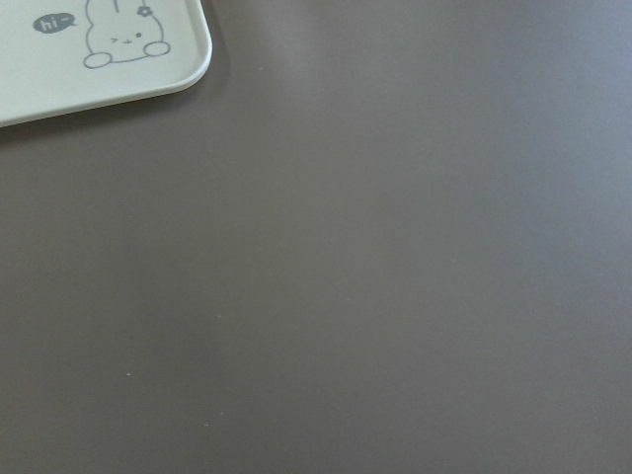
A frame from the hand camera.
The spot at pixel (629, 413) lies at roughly 29.4 centimetres from the camera.
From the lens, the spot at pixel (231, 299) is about 29.1 centimetres away.
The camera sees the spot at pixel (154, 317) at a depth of 28.4 centimetres.
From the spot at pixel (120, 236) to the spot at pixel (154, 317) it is 5.7 centimetres.
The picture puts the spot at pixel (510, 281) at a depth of 30.9 centimetres.
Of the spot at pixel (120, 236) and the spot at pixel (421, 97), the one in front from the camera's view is the spot at pixel (120, 236).
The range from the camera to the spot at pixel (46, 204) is 29.5 centimetres.
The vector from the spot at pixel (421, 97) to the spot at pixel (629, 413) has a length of 25.4 centimetres.
